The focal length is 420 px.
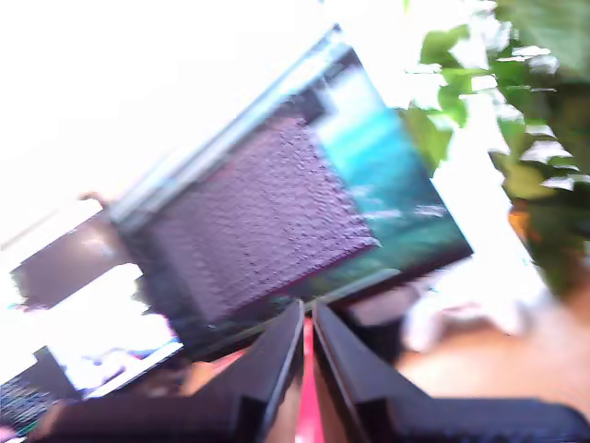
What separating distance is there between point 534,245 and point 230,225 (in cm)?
39.0

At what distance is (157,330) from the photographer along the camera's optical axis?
0.864 meters

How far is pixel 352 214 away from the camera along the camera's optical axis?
0.507m

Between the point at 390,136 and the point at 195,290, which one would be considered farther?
the point at 195,290

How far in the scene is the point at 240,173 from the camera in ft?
1.916

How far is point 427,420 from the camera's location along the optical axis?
5.4 centimetres

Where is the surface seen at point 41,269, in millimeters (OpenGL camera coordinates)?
(-535, -100, -873)

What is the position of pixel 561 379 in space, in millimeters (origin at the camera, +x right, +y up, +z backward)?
(236, -143, -380)

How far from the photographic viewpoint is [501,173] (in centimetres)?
42.3

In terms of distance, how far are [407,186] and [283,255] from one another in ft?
0.645

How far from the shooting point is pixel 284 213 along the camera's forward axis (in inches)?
21.98

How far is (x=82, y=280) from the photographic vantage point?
2.767 ft

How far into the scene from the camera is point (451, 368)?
495 millimetres

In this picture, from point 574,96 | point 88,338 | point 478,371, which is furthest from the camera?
point 88,338

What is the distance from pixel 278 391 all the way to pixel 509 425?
0.146 ft

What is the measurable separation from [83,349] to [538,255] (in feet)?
2.841

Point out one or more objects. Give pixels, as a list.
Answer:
- red shoebox (308,392)

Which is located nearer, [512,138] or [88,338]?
[512,138]
